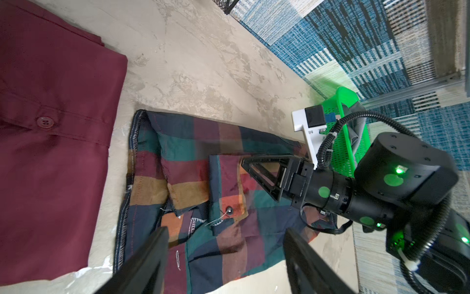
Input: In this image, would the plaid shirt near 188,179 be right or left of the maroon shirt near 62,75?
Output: right
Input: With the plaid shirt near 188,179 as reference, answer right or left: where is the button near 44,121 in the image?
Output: left
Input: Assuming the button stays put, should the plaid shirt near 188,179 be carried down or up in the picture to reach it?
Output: up
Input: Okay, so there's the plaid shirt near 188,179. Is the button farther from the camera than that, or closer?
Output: closer
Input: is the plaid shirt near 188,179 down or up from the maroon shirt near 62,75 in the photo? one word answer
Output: down
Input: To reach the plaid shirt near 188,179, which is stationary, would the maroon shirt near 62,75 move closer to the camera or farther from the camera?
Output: farther
